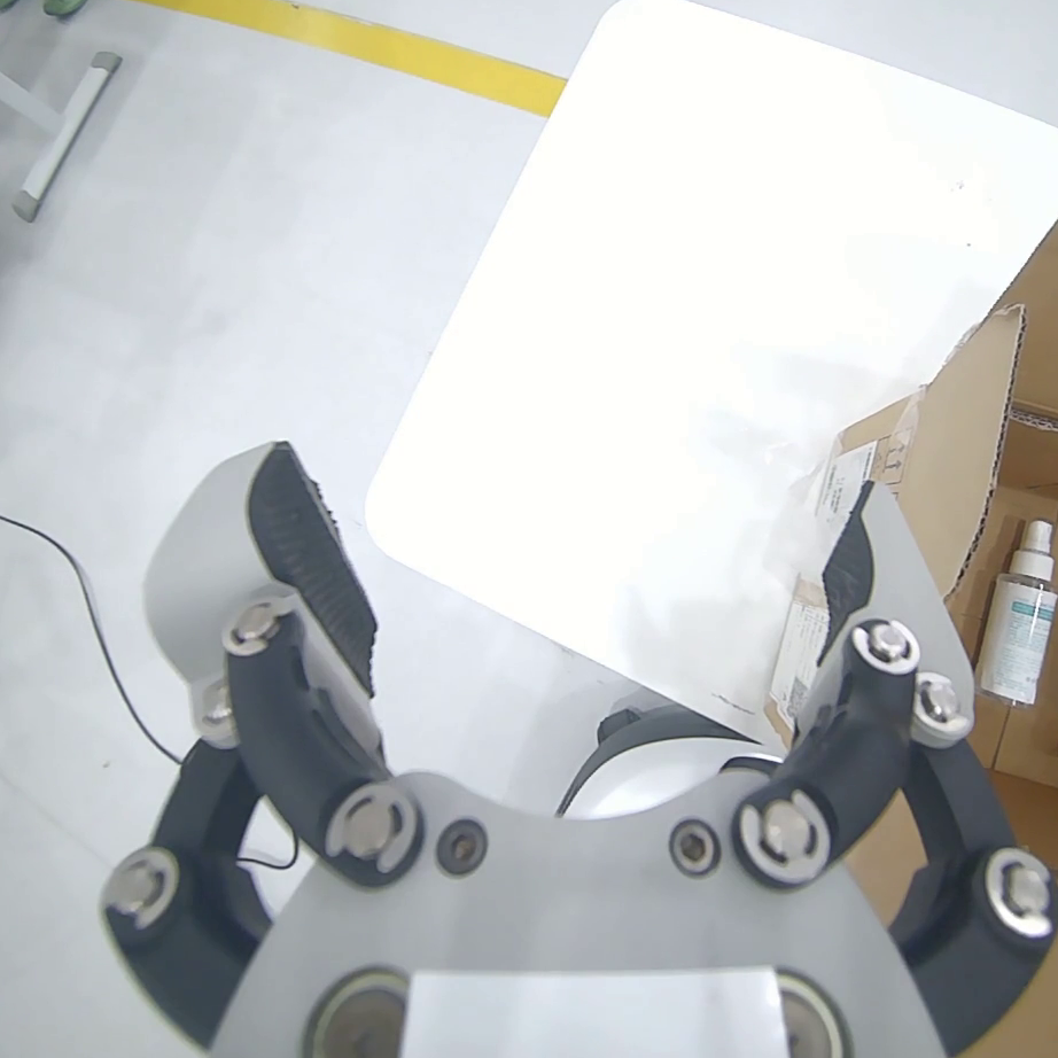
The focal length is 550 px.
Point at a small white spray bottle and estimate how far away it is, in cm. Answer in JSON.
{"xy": [1021, 613], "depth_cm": 38.8}
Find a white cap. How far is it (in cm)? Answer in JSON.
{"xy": [1032, 558], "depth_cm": 39.7}
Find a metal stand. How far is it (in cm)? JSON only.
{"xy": [62, 125], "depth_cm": 124.5}
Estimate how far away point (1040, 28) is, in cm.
107.5
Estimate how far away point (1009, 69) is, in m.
1.07
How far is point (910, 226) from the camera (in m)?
0.46
